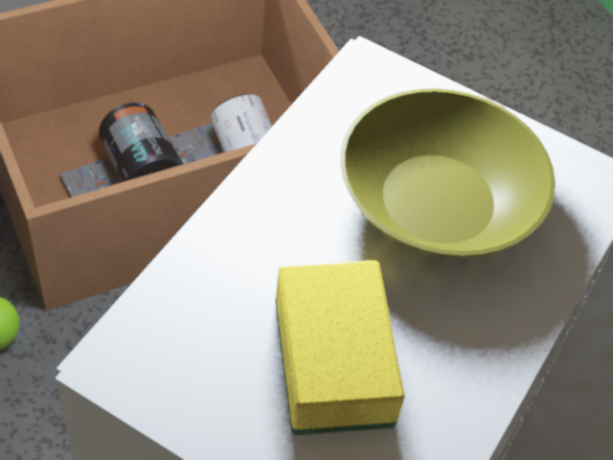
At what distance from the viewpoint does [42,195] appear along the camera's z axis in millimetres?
1309

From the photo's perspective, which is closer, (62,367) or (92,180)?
(62,367)

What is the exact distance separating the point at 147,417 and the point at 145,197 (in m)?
0.581

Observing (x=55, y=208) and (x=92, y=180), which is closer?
(x=55, y=208)

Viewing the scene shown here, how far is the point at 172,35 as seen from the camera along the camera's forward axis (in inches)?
54.52

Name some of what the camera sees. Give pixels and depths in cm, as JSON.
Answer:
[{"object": "can", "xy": [136, 142], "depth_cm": 124.9}, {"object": "bowl", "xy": [447, 172], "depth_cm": 69.2}]

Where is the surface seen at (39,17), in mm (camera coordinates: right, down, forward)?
(-312, -248, 1269)

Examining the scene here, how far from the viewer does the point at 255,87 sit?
1445 mm

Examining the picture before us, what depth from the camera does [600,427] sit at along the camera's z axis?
916mm

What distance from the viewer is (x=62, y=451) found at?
1.117 metres

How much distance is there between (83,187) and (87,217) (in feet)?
0.647

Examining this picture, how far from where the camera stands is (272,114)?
1.419 metres

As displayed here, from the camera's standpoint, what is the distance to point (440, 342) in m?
0.620

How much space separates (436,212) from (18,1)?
7.972ft

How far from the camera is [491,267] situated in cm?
65.4

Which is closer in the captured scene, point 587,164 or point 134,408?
point 134,408

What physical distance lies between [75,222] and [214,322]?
1.766 feet

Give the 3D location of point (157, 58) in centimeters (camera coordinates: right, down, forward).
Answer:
(-19.3, -22.2, 140.5)
